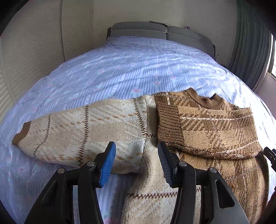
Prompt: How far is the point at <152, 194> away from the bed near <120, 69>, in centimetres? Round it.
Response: 38 cm

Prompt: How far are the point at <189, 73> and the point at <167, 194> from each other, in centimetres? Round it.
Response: 43 cm

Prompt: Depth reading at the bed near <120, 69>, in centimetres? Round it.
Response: 36 cm

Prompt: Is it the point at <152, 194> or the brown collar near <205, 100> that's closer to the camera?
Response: the point at <152, 194>

